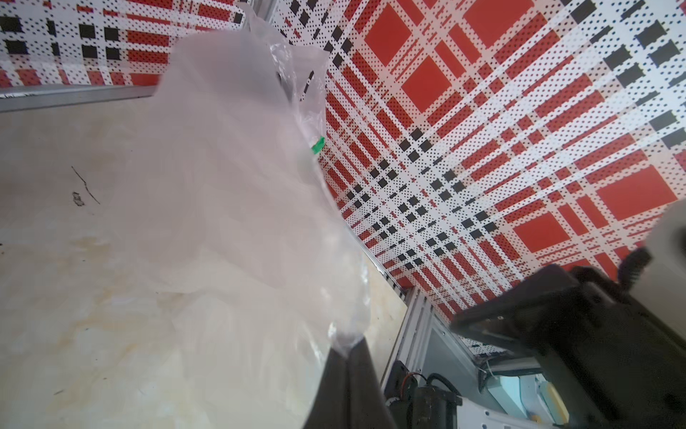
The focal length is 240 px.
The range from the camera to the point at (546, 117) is 40.1 centimeters.
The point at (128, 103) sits 43.6 centimeters from the camera.
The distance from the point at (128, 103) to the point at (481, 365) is 100.0 centimeters.
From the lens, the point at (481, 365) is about 67.5 centimeters away.
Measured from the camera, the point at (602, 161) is 39.2 centimeters away.
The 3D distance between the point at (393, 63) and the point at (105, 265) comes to 55.8 centimeters.
